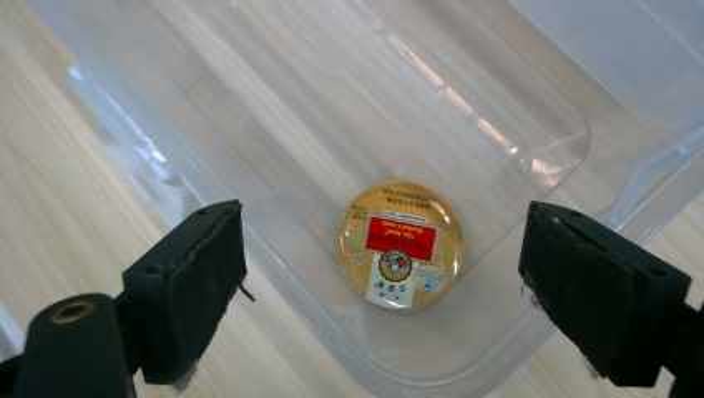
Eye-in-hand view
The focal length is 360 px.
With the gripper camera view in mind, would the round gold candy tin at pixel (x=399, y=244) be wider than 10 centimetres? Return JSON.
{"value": false}
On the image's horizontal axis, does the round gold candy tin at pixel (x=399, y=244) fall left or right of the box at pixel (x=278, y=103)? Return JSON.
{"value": "right"}
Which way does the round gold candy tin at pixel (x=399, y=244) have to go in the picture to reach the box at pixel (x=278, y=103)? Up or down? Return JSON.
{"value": "up"}
